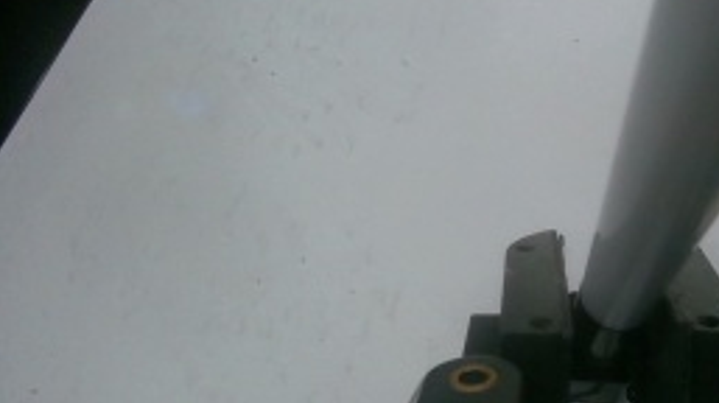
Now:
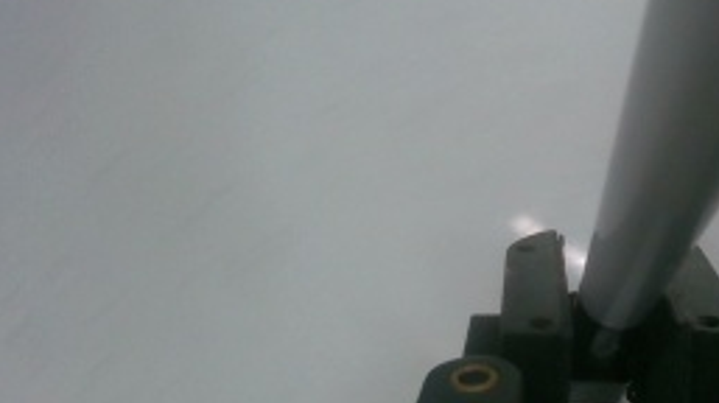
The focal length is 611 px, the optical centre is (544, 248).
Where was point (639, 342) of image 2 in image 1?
on the gripper
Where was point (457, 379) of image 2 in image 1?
on the gripper
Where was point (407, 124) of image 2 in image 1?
[269, 333]
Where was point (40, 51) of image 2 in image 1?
out of view
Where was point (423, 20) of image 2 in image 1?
[281, 227]
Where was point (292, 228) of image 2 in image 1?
out of view
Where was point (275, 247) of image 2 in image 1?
out of view
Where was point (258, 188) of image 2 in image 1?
out of view
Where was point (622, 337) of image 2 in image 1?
on the gripper
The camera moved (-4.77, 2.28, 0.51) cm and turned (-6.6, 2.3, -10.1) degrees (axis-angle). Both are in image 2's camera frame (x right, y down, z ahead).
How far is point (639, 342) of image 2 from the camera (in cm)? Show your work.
Same point in image 1: it moves with the camera, so can't triangulate
Depth ~ 9.2 cm
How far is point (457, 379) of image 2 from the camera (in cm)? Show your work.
Same point in image 1: it moves with the camera, so can't triangulate
Depth ~ 7.2 cm
